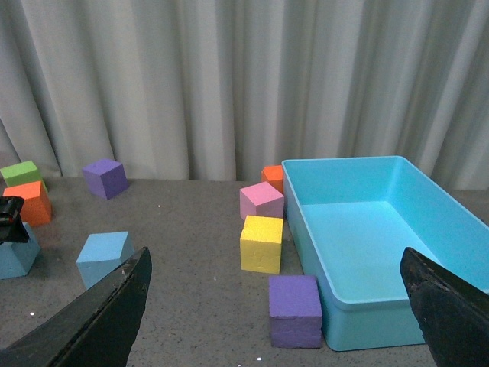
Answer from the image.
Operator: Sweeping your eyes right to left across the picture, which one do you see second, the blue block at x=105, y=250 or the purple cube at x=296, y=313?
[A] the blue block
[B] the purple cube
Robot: A
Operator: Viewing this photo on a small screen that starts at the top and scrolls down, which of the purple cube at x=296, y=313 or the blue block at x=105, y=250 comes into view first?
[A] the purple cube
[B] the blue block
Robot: B
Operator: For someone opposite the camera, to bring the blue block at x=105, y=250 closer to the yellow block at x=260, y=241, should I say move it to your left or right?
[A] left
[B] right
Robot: A
